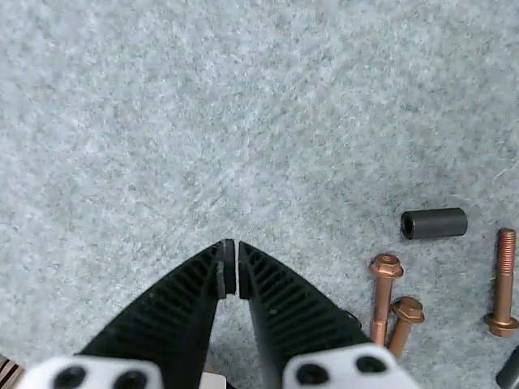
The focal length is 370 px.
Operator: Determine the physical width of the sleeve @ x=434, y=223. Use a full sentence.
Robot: The real-world width of the sleeve @ x=434, y=223 is close to 1.7 centimeters.
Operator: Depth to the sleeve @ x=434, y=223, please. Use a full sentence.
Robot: The sleeve @ x=434, y=223 is at a depth of 21.4 centimeters.
